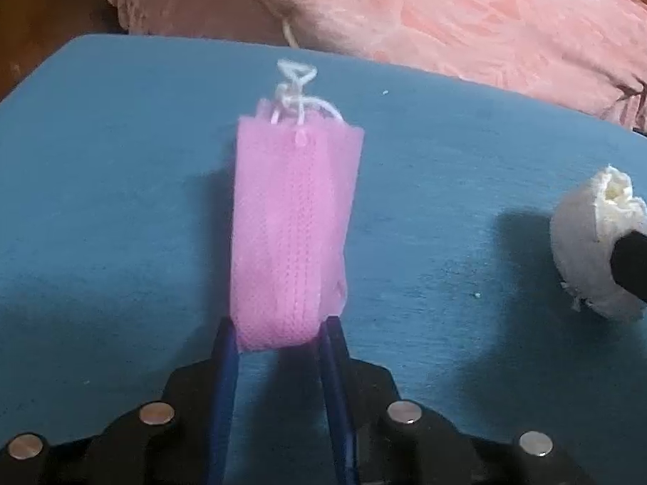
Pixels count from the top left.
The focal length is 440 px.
Starting from the centre of the picture, which direction leads away from the blue table cloth at (29, 266), right or left?
=> Right.
To group a napkin with the blue table cloth at (29, 266), which side of the photo, left or right, should it be placed on?
=> Left.
